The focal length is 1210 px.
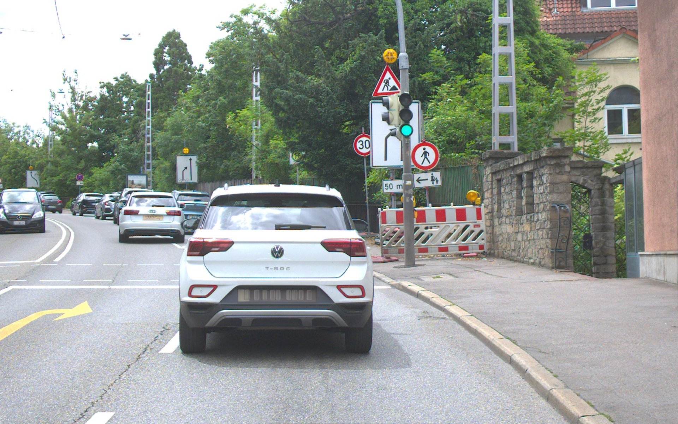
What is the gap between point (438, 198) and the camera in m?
29.1

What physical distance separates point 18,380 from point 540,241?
41.2 ft

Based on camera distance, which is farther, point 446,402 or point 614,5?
point 614,5

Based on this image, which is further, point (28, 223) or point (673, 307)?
point (28, 223)

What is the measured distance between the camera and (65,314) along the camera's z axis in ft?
50.0

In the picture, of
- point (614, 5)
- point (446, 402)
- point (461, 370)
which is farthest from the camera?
point (614, 5)

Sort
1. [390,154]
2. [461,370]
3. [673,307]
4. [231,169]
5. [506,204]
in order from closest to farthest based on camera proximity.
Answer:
[461,370]
[673,307]
[506,204]
[390,154]
[231,169]

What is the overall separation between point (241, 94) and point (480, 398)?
2326 inches

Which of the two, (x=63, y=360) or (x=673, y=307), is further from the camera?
(x=673, y=307)

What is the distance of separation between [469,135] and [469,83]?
1771 millimetres

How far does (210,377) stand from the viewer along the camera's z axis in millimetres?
10302

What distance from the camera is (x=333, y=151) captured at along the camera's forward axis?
3914 cm

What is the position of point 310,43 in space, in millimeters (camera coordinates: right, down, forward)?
(-778, -4905, 36487)

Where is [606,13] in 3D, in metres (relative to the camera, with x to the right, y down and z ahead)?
(9.12, -6.53, 40.97)

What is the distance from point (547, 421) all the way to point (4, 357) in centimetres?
565

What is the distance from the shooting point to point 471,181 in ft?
86.3

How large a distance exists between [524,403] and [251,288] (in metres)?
2.50

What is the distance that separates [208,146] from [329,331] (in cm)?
5561

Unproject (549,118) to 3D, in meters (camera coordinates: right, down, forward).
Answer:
(5.38, -2.24, 30.62)

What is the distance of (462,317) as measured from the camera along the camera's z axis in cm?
1414

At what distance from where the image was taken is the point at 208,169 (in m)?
69.5

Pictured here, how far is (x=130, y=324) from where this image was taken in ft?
46.5

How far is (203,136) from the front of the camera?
229ft
